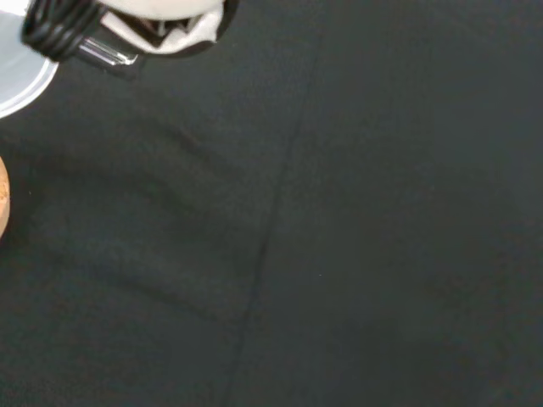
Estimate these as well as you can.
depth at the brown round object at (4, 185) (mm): 274
